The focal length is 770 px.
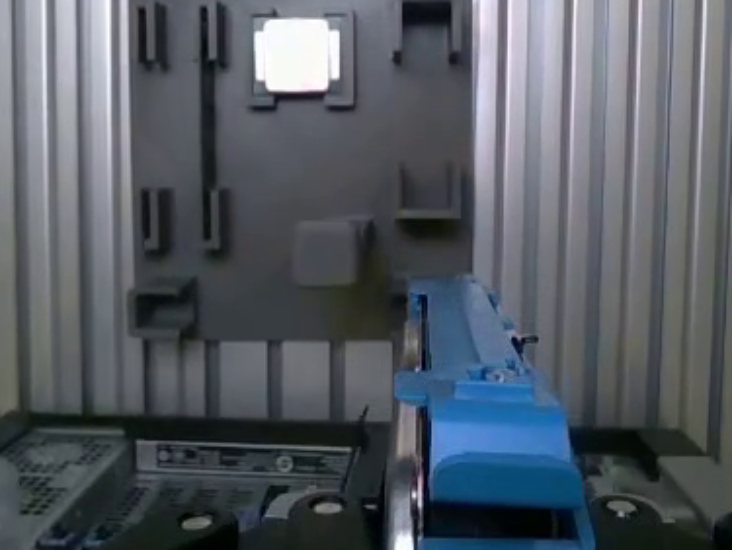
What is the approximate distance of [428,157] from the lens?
0.457 m

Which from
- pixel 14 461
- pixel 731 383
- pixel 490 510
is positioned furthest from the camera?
pixel 731 383

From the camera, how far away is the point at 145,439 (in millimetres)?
478

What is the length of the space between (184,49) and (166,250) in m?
0.121

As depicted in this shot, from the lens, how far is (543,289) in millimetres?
472

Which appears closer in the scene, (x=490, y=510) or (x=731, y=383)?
(x=490, y=510)

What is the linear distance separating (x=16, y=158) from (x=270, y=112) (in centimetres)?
16.2

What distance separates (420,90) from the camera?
0.451 m

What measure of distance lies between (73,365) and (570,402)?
313mm

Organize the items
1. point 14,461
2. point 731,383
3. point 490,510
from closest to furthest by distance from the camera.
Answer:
point 490,510 < point 14,461 < point 731,383

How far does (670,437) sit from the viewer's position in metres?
0.454

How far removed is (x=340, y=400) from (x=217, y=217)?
5.44 inches

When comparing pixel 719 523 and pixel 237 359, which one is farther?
pixel 237 359

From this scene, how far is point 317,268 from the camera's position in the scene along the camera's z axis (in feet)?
1.084

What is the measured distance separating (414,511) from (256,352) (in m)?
0.390

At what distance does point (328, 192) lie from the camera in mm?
462

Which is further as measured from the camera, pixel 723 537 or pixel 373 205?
pixel 373 205

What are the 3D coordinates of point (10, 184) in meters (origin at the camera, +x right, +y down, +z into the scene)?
(-0.220, -0.057, 0.478)

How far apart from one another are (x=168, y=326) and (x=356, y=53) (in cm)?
19.4

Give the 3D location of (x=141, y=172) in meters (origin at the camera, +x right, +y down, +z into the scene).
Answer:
(-0.136, -0.063, 0.467)

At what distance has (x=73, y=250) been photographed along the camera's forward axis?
48.2cm

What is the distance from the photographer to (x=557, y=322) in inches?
18.67

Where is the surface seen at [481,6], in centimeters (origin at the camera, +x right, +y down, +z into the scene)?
(7.0, -16.3, 45.2)
